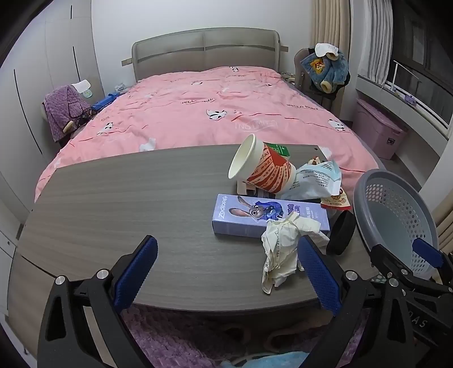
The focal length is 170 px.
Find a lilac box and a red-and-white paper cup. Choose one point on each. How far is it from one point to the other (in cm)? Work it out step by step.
Lilac box: pixel (238, 215), depth ≈ 21.0 cm
Red-and-white paper cup: pixel (257, 165), depth ≈ 21.4 cm
Offset across the image ≈ 6.6 cm
Depth offset = 21.4 − 21.0 = 0.4 cm
Straight-line distance = √(offset across the image² + depth offset²) = √(6.6² + 0.4²) = 6.6 cm
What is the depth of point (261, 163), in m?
0.214
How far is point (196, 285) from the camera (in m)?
0.182
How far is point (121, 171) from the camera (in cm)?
32.4
